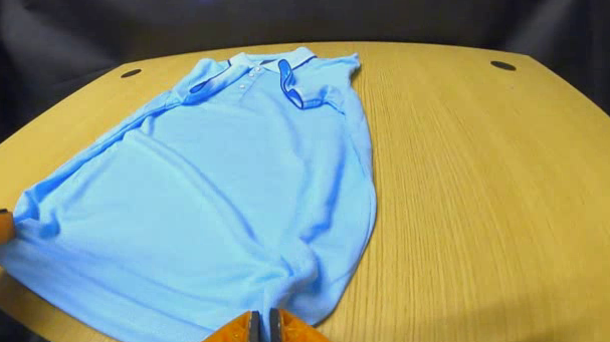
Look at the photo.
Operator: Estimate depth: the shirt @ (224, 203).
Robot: 25.5 cm
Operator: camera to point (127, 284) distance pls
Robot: 18.9 cm
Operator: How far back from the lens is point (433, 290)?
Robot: 18.2 cm
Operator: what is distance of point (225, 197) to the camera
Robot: 26.5 cm
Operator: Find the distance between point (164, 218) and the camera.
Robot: 24.8 cm
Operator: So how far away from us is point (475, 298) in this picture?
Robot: 17.2 cm
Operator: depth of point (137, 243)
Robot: 22.3 cm
